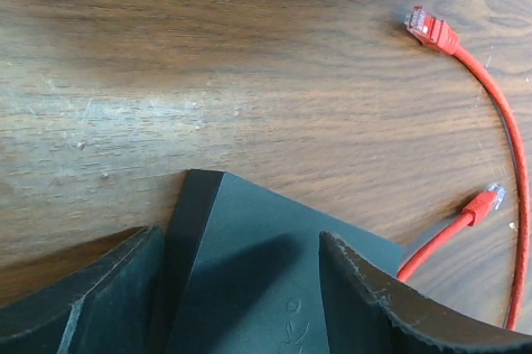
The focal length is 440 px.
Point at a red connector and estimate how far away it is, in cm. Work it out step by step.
Position in the image: (431, 30)
Endpoints: (424, 45), (441, 19)
Span in pixels = sqrt((441 - 424)**2 + (45 - 19)**2) = 31 px
Physical span ~ 1.5 cm
Distance from the camera = focal length * physical span / span in pixels = 440 * 1.5 / 31 = 21.3 cm
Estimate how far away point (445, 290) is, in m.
0.257
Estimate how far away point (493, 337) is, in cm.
6.4
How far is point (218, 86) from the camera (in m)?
0.165
